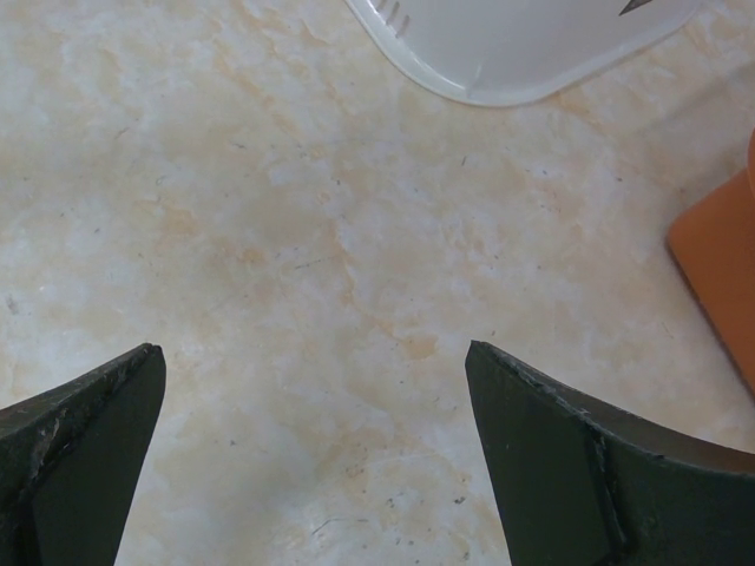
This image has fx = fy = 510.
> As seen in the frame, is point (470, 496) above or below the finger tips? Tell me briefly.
Point (470, 496) appears below the finger tips in the frame.
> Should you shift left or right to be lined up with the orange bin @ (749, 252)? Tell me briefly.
Right.
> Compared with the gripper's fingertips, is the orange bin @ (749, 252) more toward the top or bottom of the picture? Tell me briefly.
The orange bin @ (749, 252) is nearer the top of the picture than the gripper's fingertips.
